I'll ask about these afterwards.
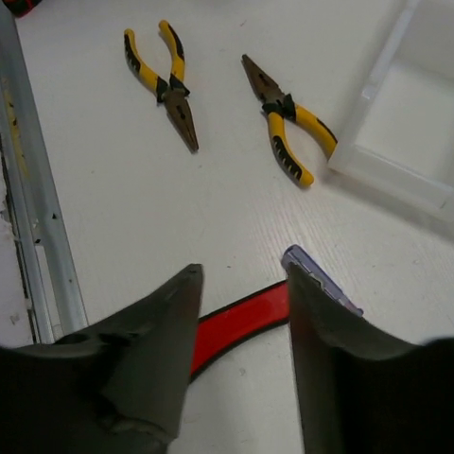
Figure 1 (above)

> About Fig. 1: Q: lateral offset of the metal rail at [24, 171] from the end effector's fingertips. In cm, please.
left 22.2
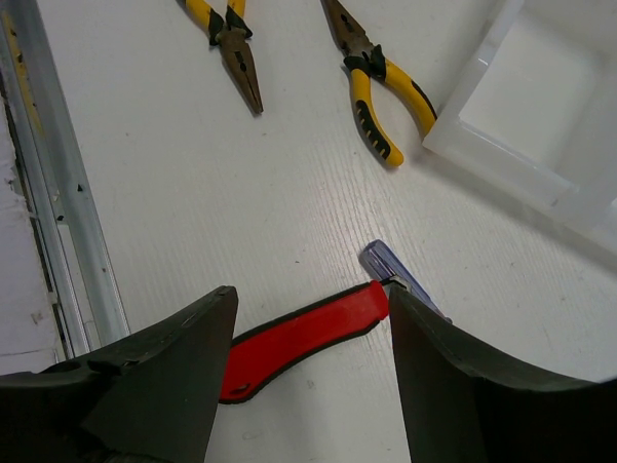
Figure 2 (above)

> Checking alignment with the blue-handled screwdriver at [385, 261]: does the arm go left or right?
right
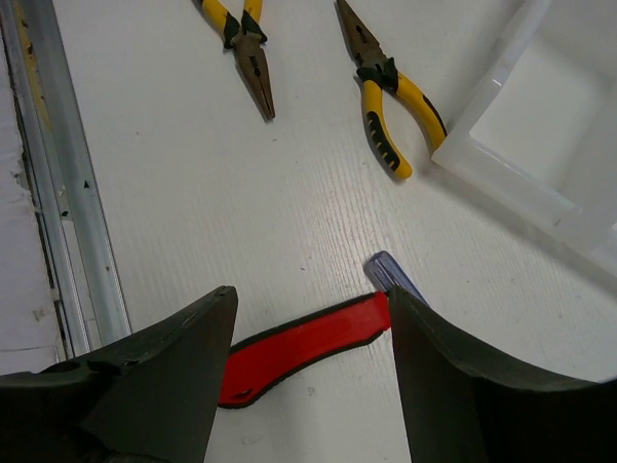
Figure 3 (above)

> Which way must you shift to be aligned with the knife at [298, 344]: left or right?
left
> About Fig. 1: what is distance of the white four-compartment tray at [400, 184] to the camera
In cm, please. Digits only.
32.1
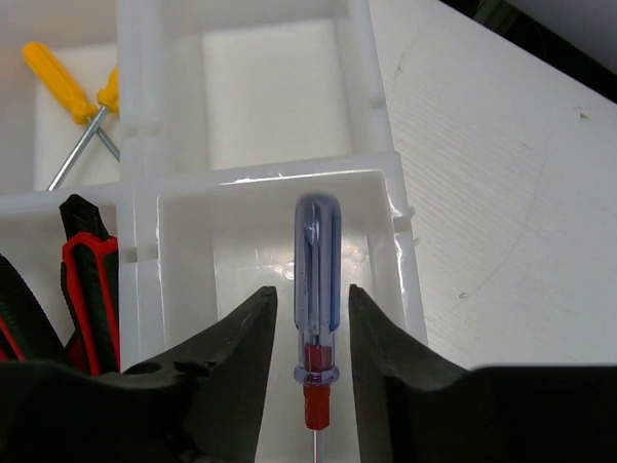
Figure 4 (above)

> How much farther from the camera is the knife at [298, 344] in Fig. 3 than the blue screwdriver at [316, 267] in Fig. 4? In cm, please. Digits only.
13.1
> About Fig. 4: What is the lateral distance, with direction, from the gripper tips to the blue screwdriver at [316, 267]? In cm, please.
right 0.2
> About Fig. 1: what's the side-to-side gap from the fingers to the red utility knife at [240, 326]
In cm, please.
left 0.9
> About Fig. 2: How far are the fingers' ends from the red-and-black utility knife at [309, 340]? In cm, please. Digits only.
12.5
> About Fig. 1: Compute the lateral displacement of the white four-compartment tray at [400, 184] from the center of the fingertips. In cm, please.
right 12.8
